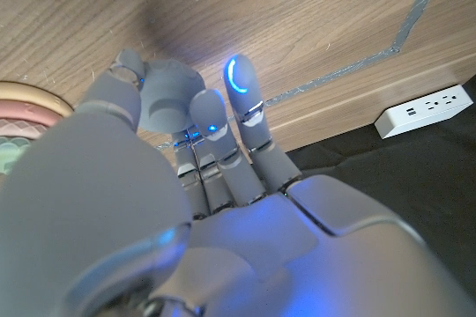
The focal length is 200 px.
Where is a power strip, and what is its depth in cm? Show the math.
Location: (430, 109)
Opposite edges: (418, 98), (427, 124)
Size in pixels = √((427 − 418)² + (124 − 98)²) = 28 px
Actual size ≈ 5.7 cm
Distance from the camera = focal length × actual size / size in pixels = 200 × 5.7 / 28 = 40.7 cm
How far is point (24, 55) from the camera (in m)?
0.183
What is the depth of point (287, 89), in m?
0.310
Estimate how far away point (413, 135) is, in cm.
46.7
